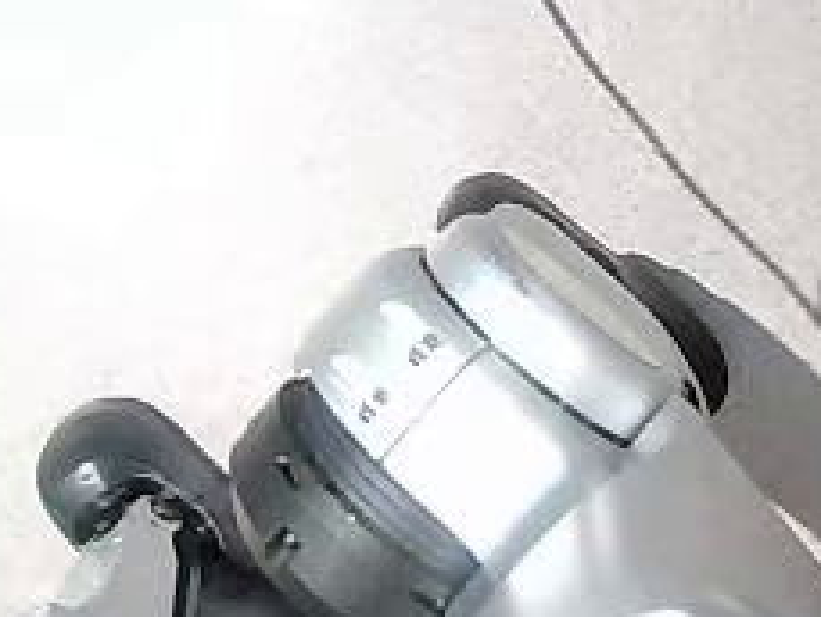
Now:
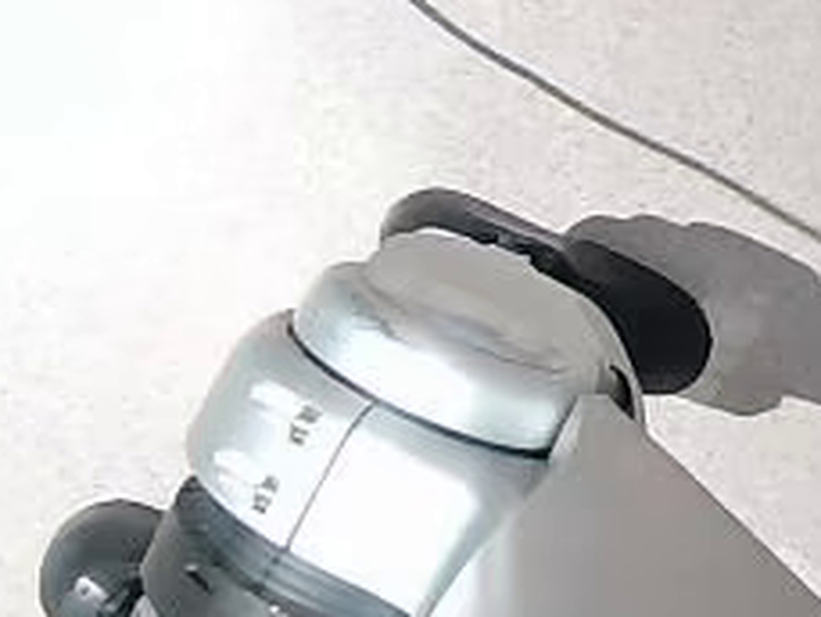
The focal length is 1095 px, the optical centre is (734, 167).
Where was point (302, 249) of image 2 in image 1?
[368, 202]
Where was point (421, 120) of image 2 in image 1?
[510, 108]
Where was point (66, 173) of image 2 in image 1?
[168, 75]
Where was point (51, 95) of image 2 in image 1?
out of view
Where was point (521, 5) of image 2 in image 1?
[629, 25]
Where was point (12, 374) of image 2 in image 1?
[61, 254]
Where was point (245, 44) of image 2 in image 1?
out of view
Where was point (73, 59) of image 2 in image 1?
out of view
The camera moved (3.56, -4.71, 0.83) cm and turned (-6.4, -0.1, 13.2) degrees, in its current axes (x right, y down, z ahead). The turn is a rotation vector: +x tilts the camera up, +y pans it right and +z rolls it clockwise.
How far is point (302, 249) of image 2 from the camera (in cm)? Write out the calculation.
Match in image 1: (368, 202)
Lens distortion: small
Without the rotation = (368, 202) rotated by (6.4, 0.1, -13.2) degrees = (374, 163)
Shift in y = 163 - 249 = -86 px
Pixels from centre = 163 - 167 = -4 px
Depth = (focal length * move down - pixels from centre * move ahead) / shift = (1095 * (-4.71) - (-4) * 0.83) / (-86) = (-5157.45 - (-3.32)) / (-86) = -5154.13 / (-86) = 59.9 cm
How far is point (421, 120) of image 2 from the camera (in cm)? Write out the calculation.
Match in image 1: (510, 108)
Lens distortion: small
Without the rotation = (510, 108) rotated by (6.4, 0.1, -13.2) degrees = (488, 39)
Shift in y = 39 - 120 = -81 px
Pixels from centre = 39 - 167 = -128 px
Depth = (focal length * move down - pixels from centre * move ahead) / shift = (1095 * (-4.71) - (-128) * 0.83) / (-81) = (-5157.45 - (-106.24)) / (-81) = -5051.21 / (-81) = 62.4 cm
